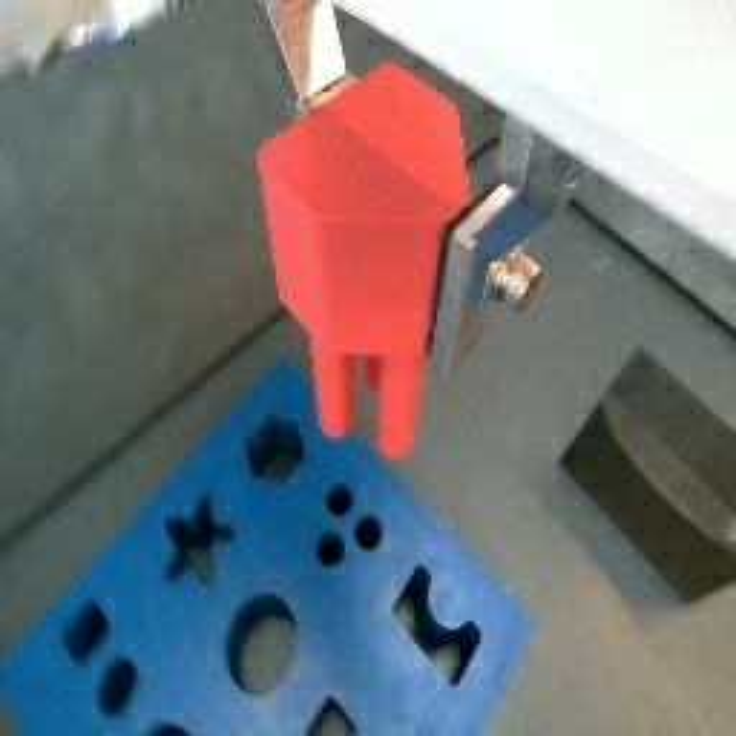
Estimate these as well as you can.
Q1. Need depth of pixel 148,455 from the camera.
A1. 37.1 centimetres

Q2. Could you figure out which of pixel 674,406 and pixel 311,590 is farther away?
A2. pixel 674,406

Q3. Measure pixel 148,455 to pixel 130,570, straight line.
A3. 10.2 centimetres

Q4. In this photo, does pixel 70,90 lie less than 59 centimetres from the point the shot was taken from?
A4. yes

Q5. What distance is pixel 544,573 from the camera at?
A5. 34.4 centimetres

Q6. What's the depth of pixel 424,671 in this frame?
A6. 26.6 centimetres

